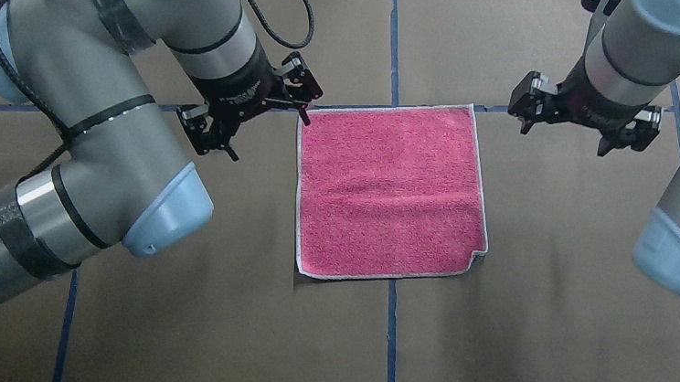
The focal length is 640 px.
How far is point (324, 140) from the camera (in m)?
0.88
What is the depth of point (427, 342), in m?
0.79
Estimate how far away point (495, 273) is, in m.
0.82
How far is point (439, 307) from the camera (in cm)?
80.1
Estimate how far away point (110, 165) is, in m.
0.48
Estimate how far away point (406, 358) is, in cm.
78.0
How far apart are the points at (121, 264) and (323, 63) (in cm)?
38.5
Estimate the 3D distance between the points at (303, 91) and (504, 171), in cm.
30.1
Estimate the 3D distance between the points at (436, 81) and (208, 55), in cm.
42.4
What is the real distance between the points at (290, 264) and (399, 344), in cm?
17.2
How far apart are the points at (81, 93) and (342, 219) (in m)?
0.41
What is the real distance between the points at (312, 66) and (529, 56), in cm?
31.7
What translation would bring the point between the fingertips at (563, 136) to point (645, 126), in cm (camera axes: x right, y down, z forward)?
6.0, -0.3, -9.4
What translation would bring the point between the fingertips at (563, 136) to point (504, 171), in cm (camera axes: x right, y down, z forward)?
-5.0, 3.8, 12.4
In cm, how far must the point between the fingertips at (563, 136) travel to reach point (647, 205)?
19.6
